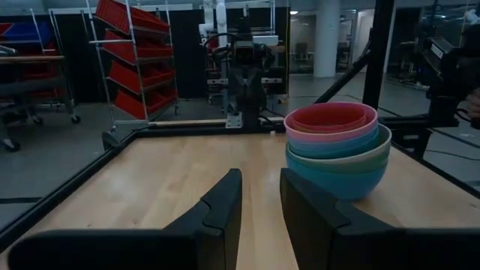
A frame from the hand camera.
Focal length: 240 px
(1) Current distance from fingertips to the red bowl located at (x=330, y=118)? Tell me briefly.
Solution: Around 394mm, I'd say.
